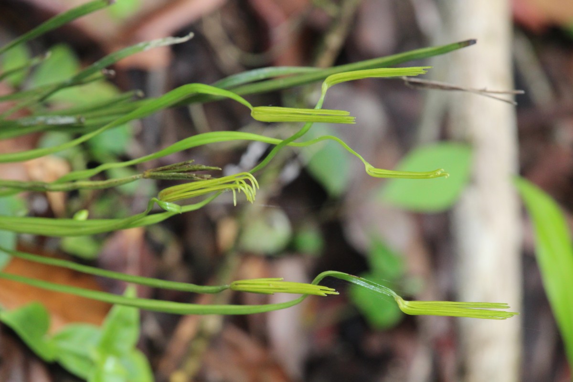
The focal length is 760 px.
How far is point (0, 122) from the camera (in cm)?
27.3
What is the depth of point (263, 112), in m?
0.200
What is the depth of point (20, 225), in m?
0.251
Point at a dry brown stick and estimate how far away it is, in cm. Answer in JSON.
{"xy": [459, 88], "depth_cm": 25.2}
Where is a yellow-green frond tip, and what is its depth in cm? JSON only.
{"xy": [455, 309], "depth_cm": 20.1}
